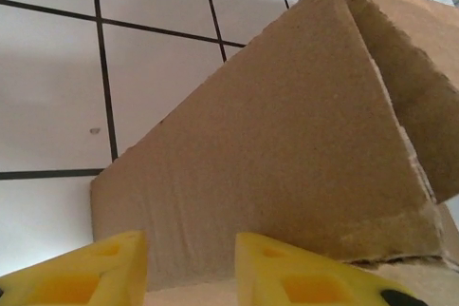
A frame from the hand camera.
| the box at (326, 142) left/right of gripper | right |
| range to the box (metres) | 0.079 |
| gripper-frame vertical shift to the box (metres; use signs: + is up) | 0.032 |
